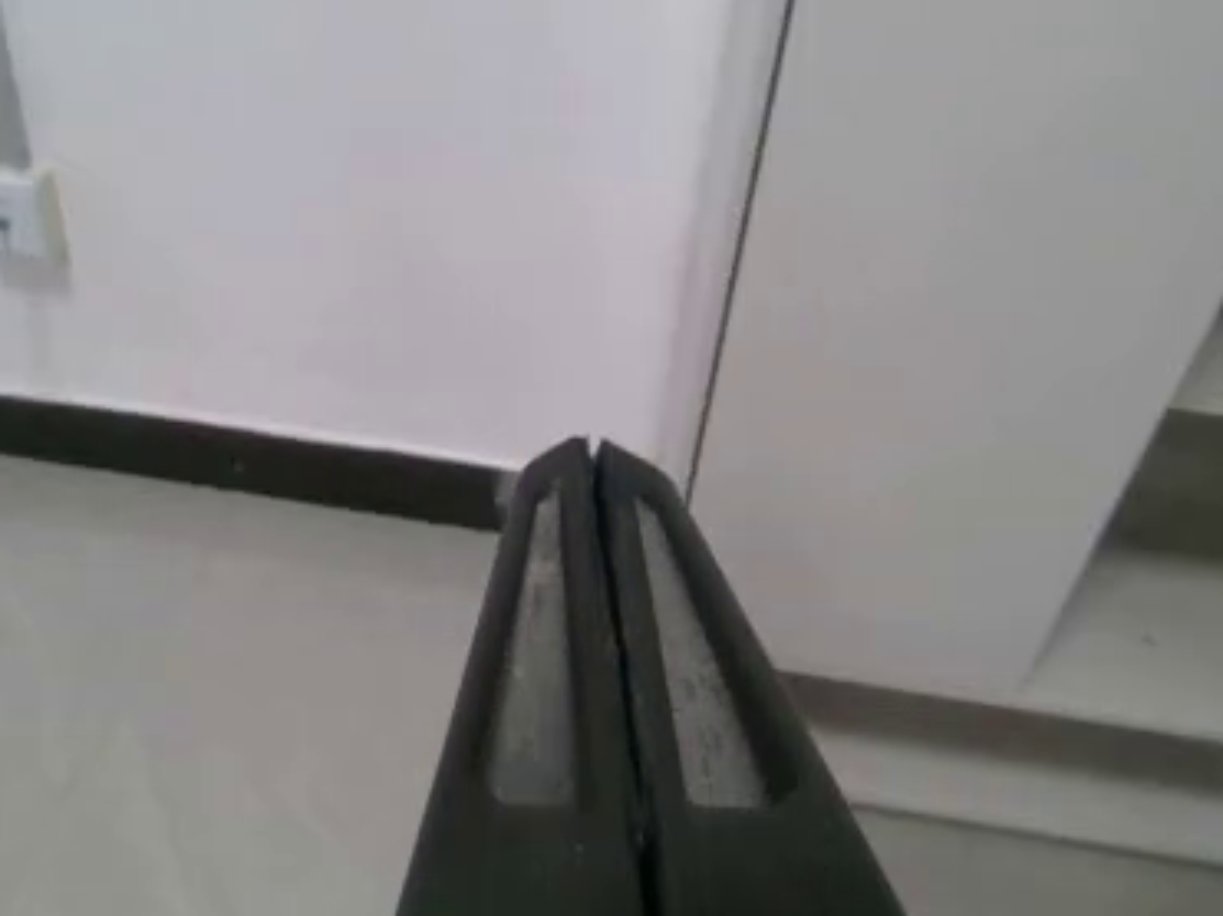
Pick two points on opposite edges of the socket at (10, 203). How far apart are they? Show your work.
Actual span ≈ 5.6 cm
Edge pixels: (9, 174), (14, 256)
Apparent span = √((14 − 9)² + (256 − 174)²) = 82 px
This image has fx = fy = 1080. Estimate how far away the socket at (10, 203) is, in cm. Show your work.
Distance = focal length × actual span / apparent span = 1080 × 5.6 / 82 = 73.8 cm
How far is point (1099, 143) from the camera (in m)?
0.420
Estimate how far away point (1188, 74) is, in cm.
40.0
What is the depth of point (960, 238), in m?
0.452
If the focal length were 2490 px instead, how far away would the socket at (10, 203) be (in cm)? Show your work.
Distance = focal length × actual span / apparent span = 2490 × 5.6 / 82 = 170.0 cm
